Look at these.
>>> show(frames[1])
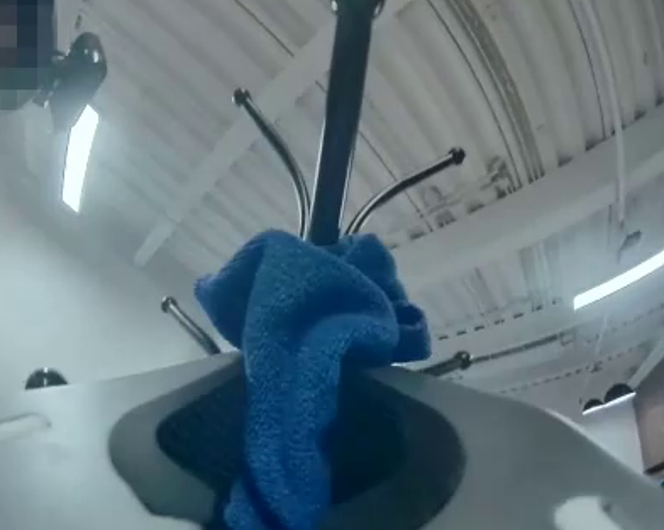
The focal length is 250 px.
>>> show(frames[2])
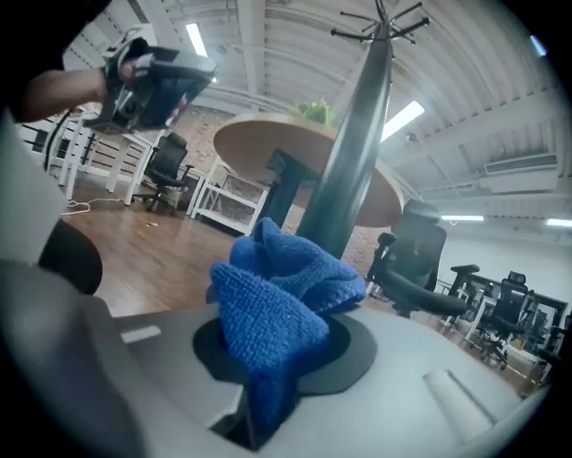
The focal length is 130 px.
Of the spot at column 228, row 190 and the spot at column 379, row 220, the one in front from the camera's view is the spot at column 379, row 220.
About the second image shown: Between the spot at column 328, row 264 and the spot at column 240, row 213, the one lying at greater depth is the spot at column 240, row 213.
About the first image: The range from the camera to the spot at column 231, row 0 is 3 feet.
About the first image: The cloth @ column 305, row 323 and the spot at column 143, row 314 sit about 11 feet from each other.
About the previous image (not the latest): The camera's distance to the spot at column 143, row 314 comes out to 8 feet.
